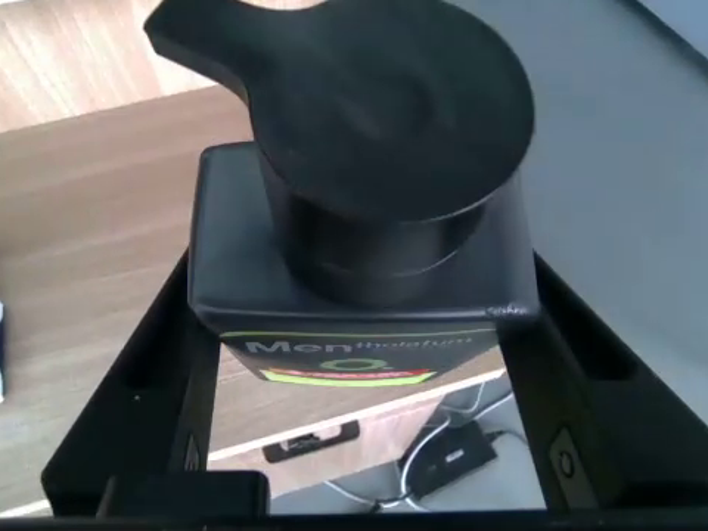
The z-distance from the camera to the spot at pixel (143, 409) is 8 centimeters.
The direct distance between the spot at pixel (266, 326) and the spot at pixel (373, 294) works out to 2 centimeters.
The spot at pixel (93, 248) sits 52 centimeters from the camera.
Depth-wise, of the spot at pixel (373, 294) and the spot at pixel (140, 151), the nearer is the spot at pixel (373, 294).
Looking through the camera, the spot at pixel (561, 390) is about 9 centimeters away.
